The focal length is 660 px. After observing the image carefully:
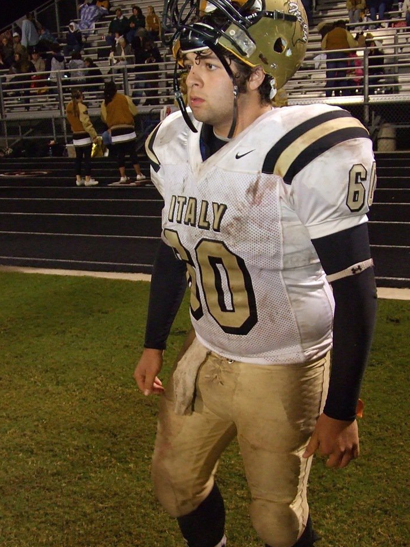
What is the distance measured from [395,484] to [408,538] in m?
0.35

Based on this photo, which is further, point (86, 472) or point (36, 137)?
point (36, 137)

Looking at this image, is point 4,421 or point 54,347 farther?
point 54,347

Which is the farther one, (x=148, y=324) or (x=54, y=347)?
(x=54, y=347)

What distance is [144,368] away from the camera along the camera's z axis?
7.59 ft

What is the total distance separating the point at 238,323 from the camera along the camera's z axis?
1937mm

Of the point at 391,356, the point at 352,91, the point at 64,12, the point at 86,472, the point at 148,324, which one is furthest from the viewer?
the point at 64,12

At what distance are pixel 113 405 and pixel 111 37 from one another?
16.0m

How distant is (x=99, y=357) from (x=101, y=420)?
0.89 meters

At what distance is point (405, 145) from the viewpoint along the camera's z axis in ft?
41.6

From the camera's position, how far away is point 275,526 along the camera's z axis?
6.30ft

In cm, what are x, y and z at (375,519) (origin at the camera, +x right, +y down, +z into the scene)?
(71, 102, 278)

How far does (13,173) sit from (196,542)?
12.6 m

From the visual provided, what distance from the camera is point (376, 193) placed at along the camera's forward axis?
31.2ft

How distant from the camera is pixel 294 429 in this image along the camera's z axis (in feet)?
6.23

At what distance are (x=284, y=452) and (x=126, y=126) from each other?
9474 mm

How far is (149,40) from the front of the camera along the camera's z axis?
15803mm

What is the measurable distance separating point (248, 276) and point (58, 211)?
8553mm

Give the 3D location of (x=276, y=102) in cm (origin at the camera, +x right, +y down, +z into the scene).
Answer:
(21, -51, 196)

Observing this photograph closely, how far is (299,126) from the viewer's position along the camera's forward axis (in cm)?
175

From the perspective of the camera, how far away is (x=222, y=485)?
307 centimetres

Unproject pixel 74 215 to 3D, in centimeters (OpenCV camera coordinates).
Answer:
(-192, -86, 969)

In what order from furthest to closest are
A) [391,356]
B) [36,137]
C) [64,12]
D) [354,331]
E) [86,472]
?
[64,12], [36,137], [391,356], [86,472], [354,331]
